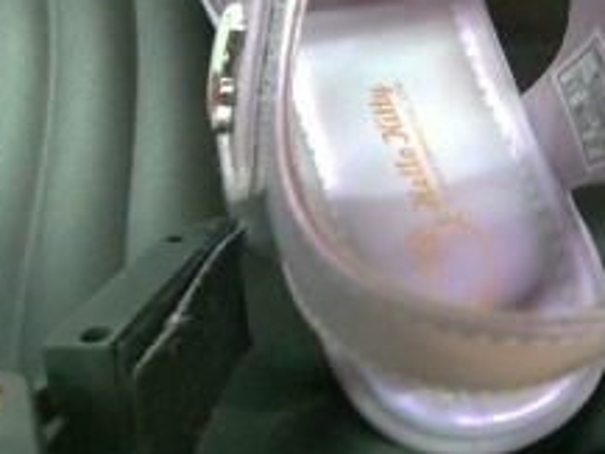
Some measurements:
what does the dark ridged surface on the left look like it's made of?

Possibly fabric or soft plastic

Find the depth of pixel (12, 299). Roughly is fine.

5 inches

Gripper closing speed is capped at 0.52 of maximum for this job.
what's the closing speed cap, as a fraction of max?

0.52 of maximum

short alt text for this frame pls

Shiny Hello Kitty sandal beside a dark gripper finger

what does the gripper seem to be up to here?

It seems to be reaching for or handling a child's sandal.

